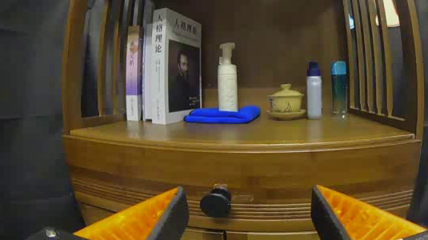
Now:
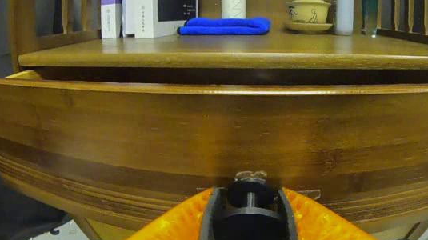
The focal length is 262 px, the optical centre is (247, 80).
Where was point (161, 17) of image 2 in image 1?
[171, 108]
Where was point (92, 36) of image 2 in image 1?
[120, 118]
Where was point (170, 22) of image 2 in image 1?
[178, 112]
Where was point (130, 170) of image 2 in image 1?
hidden
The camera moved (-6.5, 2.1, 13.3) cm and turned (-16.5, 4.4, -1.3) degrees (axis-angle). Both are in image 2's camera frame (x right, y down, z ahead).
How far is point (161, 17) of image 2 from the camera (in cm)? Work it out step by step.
Match in image 1: (171, 108)
Lens distortion: too large to triangulate
Depth by eye ≈ 37.2 cm
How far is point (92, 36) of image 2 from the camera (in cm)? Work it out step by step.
Match in image 1: (120, 118)
Lens distortion: too large to triangulate
Depth by eye ≈ 36.6 cm
